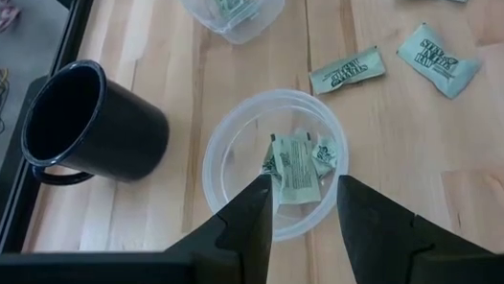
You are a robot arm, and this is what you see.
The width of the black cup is 12 centimeters.
